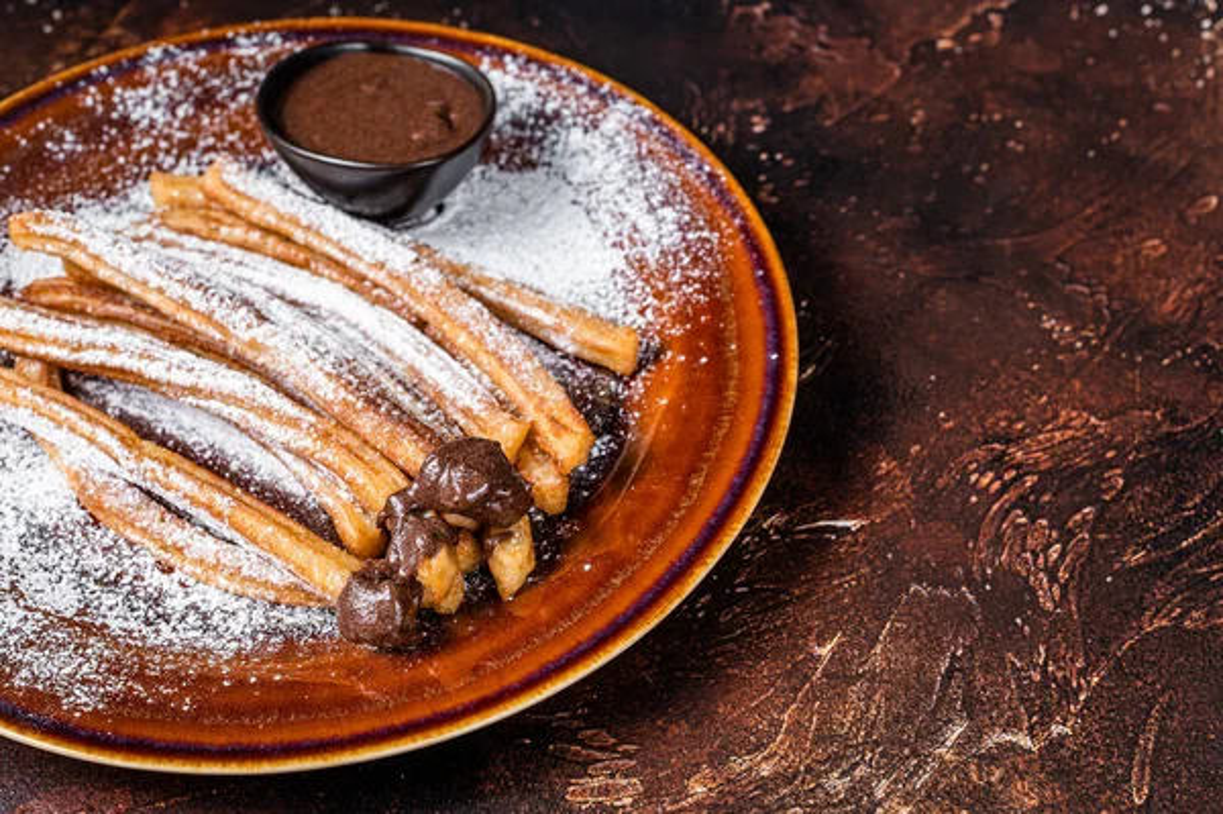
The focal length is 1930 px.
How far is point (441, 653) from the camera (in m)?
0.458
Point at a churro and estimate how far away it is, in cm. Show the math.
Pixel: (237, 327)
Opposite edges: (21, 213), (433, 441)
Size in the image = sqrt((433 - 21)**2 + (441 - 213)**2) = 471 px
True size ~ 12.4 cm
Distance = focal length * true size / size in the image = 1930 * 12.4 / 471 = 50.8 cm
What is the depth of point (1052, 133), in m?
0.649
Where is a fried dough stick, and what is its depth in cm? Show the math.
Pixel: (475, 284)
Opposite edges: (153, 194), (639, 349)
Size in the image = sqrt((639 - 153)**2 + (349 - 194)**2) = 510 px
True size ~ 14.0 cm
Distance = focal length * true size / size in the image = 1930 * 14.0 / 510 = 53.0 cm
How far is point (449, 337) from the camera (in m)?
0.518
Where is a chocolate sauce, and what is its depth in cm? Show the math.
Pixel: (380, 109)
Opposite edges: (280, 109), (486, 111)
Size in the image = sqrt((486 - 280)**2 + (111 - 109)**2) = 206 px
True size ~ 6.1 cm
Distance = focal length * true size / size in the image = 1930 * 6.1 / 206 = 57.2 cm
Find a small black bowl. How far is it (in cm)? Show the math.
Pixel: (363, 176)
Opposite edges: (255, 107), (469, 170)
Size in the image = sqrt((469 - 255)**2 + (170 - 107)**2) = 223 px
True size ~ 6.5 cm
Distance = focal length * true size / size in the image = 1930 * 6.5 / 223 = 56.3 cm
